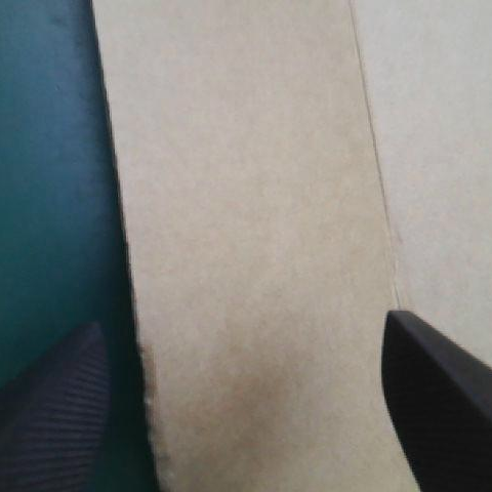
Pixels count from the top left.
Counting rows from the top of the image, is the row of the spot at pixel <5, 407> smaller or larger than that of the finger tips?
larger
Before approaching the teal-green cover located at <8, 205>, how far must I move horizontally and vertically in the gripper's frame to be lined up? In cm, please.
left: 6.7 cm; up: 2.4 cm
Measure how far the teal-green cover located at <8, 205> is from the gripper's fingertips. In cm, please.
8.1 cm
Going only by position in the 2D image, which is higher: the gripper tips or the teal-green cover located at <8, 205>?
the teal-green cover located at <8, 205>
